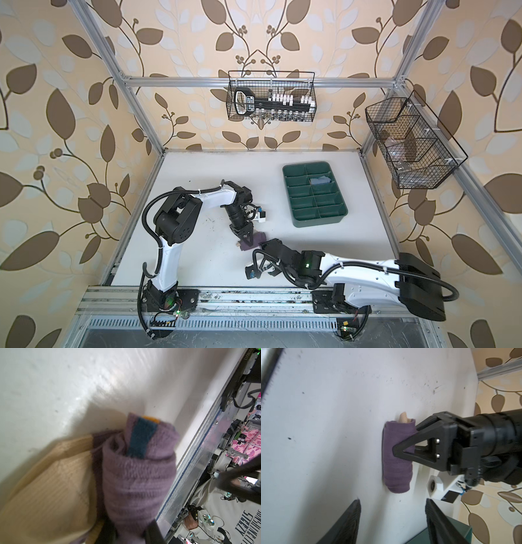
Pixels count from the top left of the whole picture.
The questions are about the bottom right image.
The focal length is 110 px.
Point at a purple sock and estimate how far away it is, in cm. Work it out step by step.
Pixel: (393, 477)
Endpoints: (393, 492), (402, 413)
Span in pixels = √((402 − 393)² + (492 − 413)²) = 80 px
True span ≈ 12.3 cm
Distance from the camera = focal length × true span ÷ span in pixels = 110 × 12.3 ÷ 80 = 16.9 cm
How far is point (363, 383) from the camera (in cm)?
15.8
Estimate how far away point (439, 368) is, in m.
0.313
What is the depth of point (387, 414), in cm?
19.0
